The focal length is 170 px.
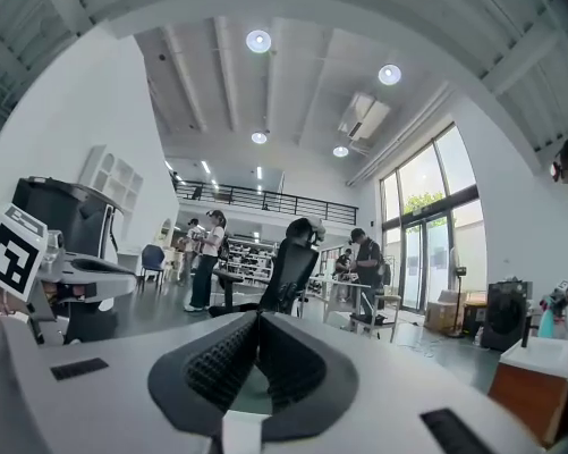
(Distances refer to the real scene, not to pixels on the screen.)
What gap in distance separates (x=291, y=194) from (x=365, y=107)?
12.929 ft

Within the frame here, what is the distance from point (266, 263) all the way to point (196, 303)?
4014 mm

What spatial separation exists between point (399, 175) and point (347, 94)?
3151 millimetres

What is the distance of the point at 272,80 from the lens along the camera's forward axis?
161.38 inches

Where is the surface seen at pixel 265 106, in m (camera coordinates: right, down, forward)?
(-0.542, -4.254, 5.245)

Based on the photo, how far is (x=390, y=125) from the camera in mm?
4623

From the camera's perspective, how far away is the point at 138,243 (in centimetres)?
241.8

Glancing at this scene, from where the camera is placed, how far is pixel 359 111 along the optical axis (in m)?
4.233

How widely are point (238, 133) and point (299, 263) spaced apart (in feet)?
22.611

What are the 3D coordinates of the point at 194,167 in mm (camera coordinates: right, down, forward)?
(-3756, -2550, 6405)

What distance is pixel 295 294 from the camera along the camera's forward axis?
1.079m

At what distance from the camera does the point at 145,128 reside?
2177 millimetres

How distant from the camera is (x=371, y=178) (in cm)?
638.3

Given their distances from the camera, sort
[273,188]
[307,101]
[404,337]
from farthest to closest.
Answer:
1. [273,188]
2. [307,101]
3. [404,337]

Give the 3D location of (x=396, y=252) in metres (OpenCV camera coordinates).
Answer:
(3.662, 0.826, 5.141)

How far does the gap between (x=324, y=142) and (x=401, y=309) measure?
6402 mm

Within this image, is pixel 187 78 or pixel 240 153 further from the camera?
pixel 240 153

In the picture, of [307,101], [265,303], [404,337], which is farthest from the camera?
[307,101]

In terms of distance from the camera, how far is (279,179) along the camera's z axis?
22.590ft

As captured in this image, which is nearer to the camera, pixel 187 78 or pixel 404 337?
pixel 404 337

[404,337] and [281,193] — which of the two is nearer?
[404,337]

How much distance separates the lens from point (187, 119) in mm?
5556

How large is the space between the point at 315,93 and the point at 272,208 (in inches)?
166.18
